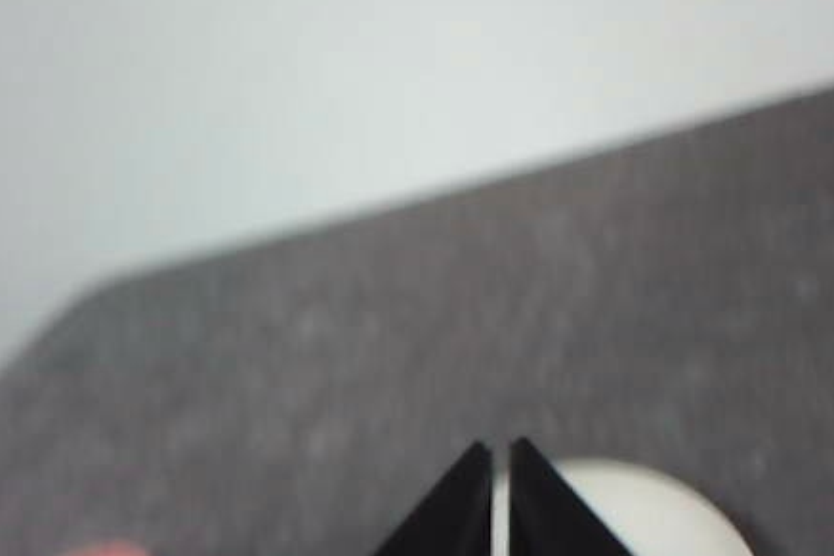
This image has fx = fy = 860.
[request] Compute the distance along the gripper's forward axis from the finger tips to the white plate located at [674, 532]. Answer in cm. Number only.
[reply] 21.7
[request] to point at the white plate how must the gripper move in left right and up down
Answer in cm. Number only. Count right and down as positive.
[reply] (8.1, 18.4)
